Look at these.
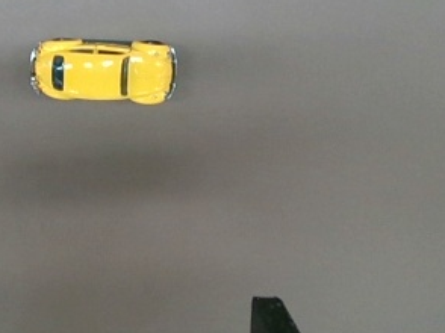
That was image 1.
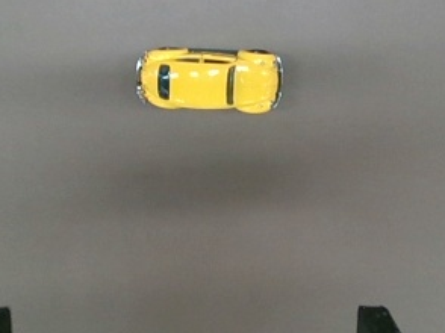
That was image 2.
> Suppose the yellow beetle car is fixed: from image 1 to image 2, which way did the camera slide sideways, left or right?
Left.
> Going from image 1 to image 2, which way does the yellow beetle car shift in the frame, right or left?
Right.
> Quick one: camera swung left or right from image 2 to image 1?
Right.
